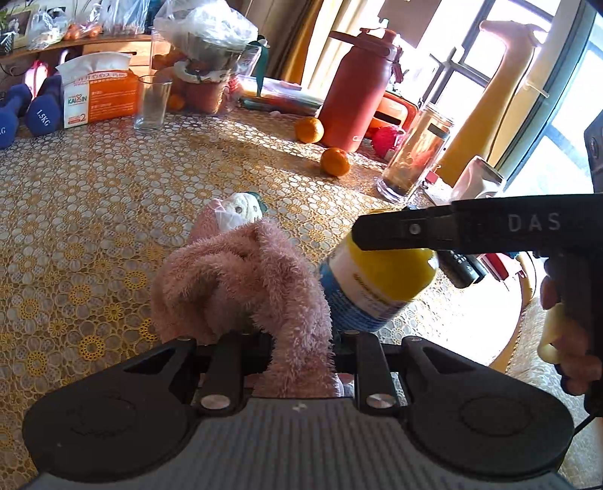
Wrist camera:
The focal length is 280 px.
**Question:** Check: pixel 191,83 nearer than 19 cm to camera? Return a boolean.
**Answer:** False

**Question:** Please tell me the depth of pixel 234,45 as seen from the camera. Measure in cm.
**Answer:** About 36.9 cm

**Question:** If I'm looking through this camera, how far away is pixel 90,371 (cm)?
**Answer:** About 13.6 cm

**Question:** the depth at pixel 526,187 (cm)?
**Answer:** About 199.3 cm

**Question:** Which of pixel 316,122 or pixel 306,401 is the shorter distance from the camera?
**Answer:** Pixel 306,401

